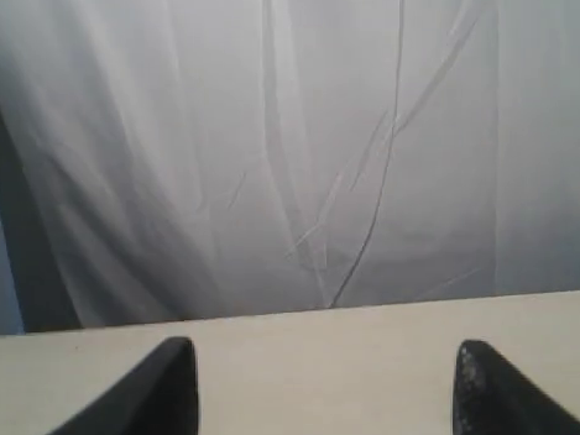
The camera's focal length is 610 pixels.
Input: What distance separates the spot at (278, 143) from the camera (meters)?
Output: ~0.773 m.
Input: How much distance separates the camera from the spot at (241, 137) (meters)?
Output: ~0.769 m.
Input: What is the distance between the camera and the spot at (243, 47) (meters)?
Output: ~0.731 m.
